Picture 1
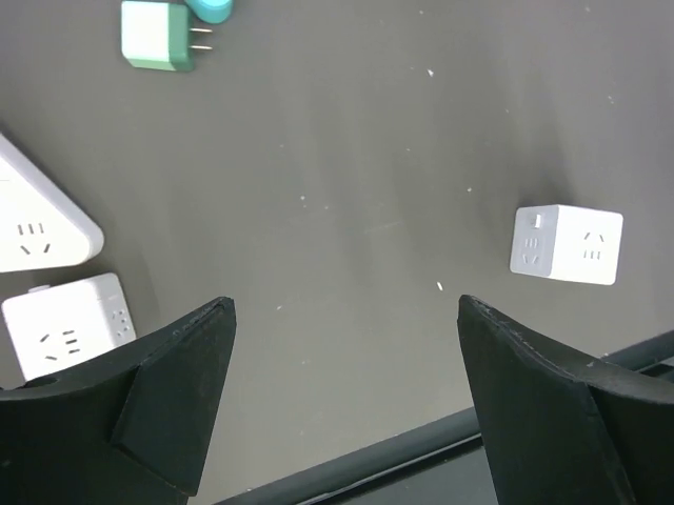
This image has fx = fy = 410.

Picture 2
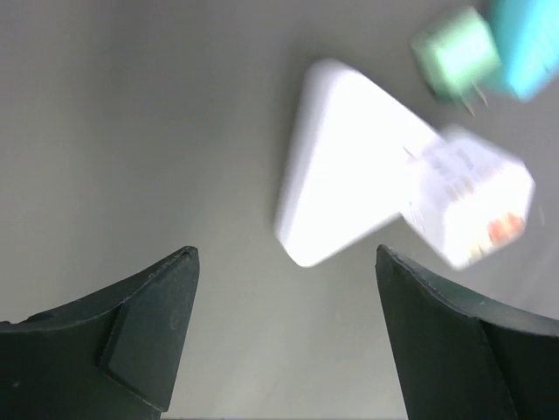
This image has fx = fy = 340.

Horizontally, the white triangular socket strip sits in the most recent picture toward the right.
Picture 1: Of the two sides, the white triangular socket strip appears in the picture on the left.
